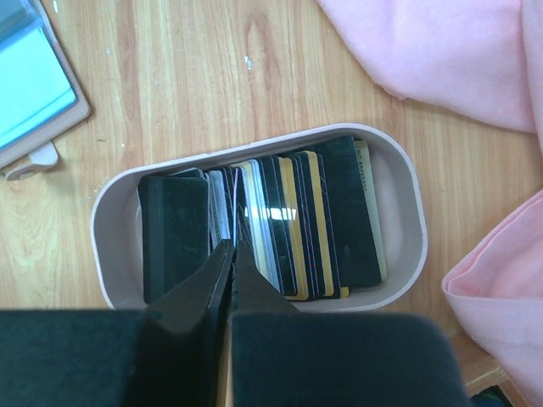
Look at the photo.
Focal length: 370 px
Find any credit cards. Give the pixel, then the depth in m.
(290, 220), 0.218 m
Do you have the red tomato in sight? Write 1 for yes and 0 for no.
0
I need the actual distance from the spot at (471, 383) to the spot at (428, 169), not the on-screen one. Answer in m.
around 0.121 m
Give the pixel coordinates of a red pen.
I can't find the red pen in this picture.
